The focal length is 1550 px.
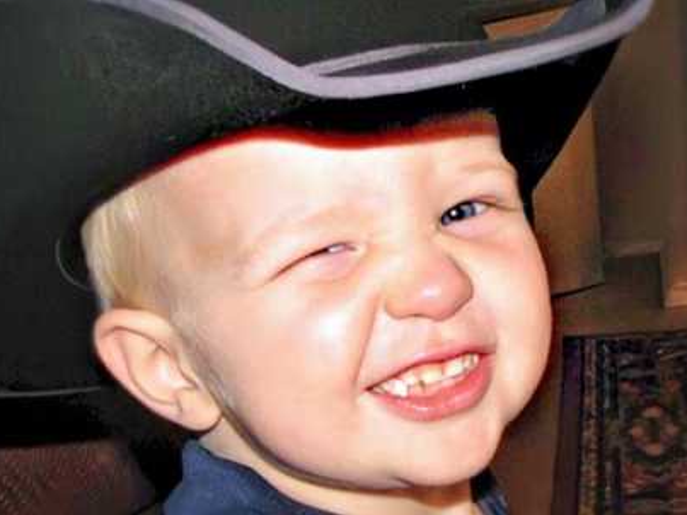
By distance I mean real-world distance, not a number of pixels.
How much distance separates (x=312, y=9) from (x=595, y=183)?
326 cm

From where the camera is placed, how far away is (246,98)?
0.66 metres

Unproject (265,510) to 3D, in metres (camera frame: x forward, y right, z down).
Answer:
(0.80, -0.04, 0.13)

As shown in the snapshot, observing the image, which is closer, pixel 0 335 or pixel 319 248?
pixel 319 248

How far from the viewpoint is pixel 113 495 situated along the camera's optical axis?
3.82ft

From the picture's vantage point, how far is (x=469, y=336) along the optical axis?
0.77 m

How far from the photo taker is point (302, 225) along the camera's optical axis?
2.40 feet

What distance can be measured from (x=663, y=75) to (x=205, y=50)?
3394 millimetres

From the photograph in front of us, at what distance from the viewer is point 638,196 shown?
401cm

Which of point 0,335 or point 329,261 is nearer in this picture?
point 329,261

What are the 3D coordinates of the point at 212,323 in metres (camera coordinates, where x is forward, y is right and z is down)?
(0.76, -0.06, 0.03)

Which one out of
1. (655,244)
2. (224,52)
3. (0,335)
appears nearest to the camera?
(224,52)

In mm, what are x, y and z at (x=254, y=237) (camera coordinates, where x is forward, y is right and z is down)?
(735, -42, -9)

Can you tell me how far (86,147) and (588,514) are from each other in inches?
74.3

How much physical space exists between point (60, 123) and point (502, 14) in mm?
2943

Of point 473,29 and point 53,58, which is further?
point 473,29

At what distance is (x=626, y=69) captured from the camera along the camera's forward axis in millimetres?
3904

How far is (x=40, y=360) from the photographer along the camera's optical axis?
3.01 ft

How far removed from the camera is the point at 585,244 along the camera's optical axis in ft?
12.7

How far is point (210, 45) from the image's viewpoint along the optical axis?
63 centimetres

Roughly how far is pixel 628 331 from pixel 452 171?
9.48 ft

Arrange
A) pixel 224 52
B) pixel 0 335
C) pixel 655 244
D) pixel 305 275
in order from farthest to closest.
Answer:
pixel 655 244 > pixel 0 335 > pixel 305 275 > pixel 224 52

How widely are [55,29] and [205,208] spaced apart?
5.2 inches
